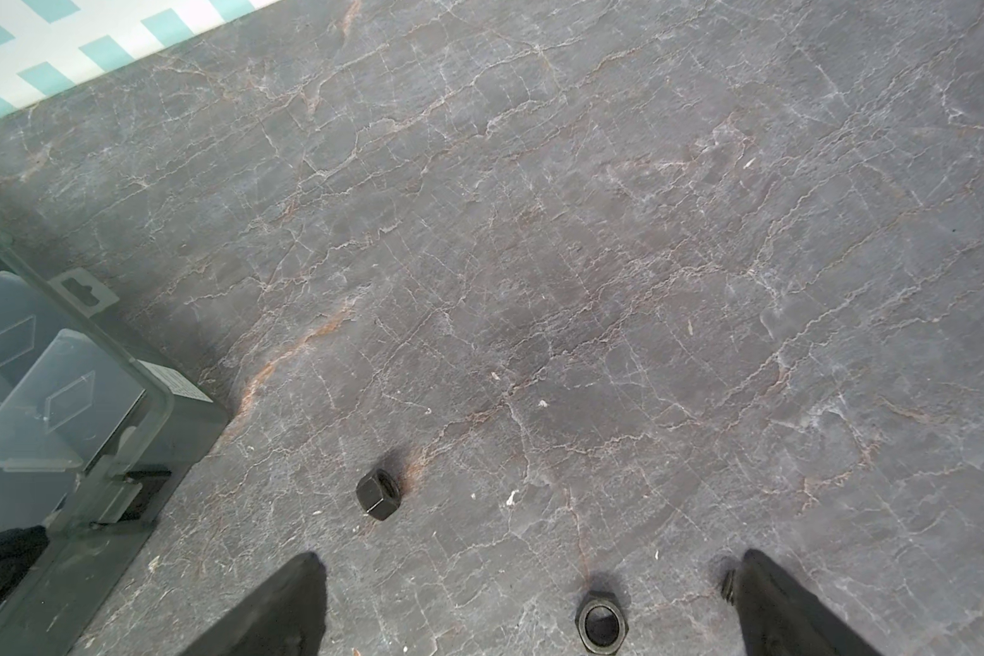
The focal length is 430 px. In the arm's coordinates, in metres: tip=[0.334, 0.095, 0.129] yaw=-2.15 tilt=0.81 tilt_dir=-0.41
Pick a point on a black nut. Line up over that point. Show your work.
Black nut: pixel (378, 492)
Going straight down, the gripper lands at: (568, 535)
Gap right in the picture ≈ -0.088 m
Gap up in the picture ≈ 0.019 m
Picture right, in the arm's axes = (cos(yaw), sin(yaw)) = (cos(-2.15), sin(-2.15)) = (-0.547, -0.837)
Picture up, in the arm's axes = (-sin(yaw), cos(yaw)) = (0.837, -0.547)
Move = gap right × picture right + gap up × picture up = -0.088 × (-0.547, -0.837) + 0.019 × (0.837, -0.547) = (0.064, 0.063) m
New position = tip + move = (0.334, 0.095) + (0.064, 0.063) = (0.398, 0.158) m
Length of the move = √(0.064² + 0.063²) = 0.090 m
Lined up already (within 0.02 m)? 0.090 ≥ 0.02, so no
